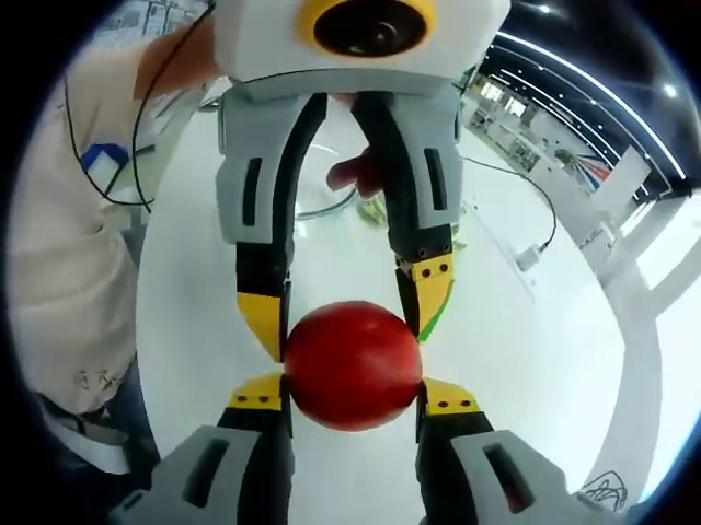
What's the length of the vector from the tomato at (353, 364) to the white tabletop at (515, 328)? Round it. approx. 31 centimeters
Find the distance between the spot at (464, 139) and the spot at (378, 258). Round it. approx. 86 centimeters
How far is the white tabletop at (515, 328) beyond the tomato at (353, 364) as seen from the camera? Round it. approx. 20 centimeters
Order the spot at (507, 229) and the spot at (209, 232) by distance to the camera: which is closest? the spot at (209, 232)
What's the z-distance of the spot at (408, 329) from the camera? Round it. approx. 12 centimeters
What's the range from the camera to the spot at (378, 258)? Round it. approx. 29 centimeters
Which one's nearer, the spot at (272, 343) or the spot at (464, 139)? the spot at (272, 343)
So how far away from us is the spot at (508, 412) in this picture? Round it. approx. 21 centimeters
